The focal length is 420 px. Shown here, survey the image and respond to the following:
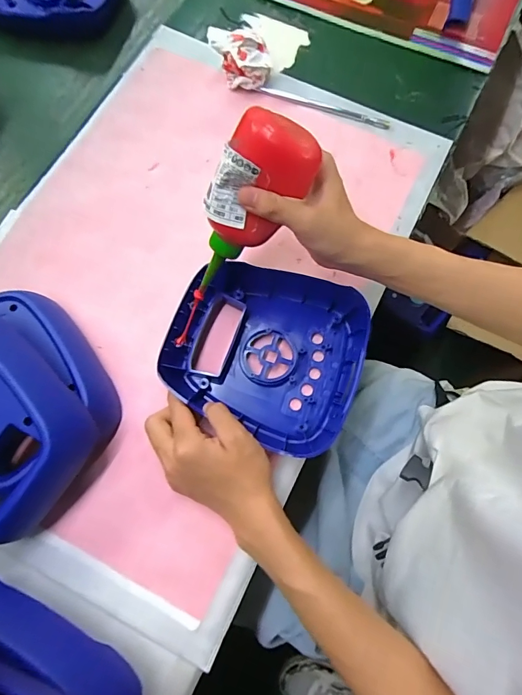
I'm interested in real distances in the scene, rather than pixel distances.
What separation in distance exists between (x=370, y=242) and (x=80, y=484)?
0.338 m

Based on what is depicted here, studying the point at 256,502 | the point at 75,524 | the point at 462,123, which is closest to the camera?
the point at 256,502

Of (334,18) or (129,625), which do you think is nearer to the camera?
(129,625)

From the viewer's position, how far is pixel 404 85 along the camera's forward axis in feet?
1.731

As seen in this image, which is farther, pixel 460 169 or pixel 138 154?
pixel 460 169

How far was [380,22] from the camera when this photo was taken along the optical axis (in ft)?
1.814

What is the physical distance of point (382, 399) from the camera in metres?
0.551

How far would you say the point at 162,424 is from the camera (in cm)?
36.7

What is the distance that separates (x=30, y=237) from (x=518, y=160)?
1.032m

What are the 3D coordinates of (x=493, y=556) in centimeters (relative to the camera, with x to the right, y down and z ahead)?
(16.5, 14.9, 29.6)

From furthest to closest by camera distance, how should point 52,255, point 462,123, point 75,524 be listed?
point 462,123 → point 52,255 → point 75,524

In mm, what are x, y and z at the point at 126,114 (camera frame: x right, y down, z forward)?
(-166, -286, 511)

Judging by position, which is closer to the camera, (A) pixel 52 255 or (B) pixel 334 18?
(A) pixel 52 255

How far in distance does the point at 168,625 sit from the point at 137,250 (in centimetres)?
36.3

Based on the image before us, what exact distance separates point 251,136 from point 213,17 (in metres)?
0.397

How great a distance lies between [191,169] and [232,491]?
14.20 inches

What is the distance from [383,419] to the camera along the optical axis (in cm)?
54.6

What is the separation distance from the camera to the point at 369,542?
1.662 ft

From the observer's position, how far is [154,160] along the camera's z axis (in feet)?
1.593

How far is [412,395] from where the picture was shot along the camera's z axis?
21.76 inches

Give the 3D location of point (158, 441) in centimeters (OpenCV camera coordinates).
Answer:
(-8.8, 8.1, 35.6)

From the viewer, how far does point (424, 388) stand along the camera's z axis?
567mm

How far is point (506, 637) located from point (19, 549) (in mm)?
391
